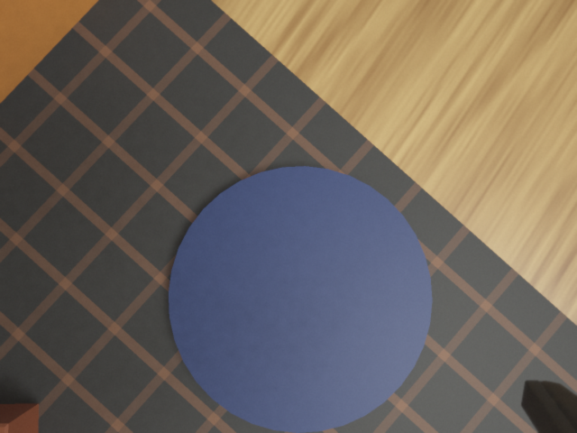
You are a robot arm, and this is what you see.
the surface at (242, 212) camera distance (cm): 17.9
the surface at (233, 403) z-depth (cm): 17.5
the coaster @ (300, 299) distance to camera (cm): 17.8
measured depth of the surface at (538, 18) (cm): 19.3
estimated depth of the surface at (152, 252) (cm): 18.1
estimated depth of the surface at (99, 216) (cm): 18.2
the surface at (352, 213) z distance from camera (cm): 18.1
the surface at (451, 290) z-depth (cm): 18.4
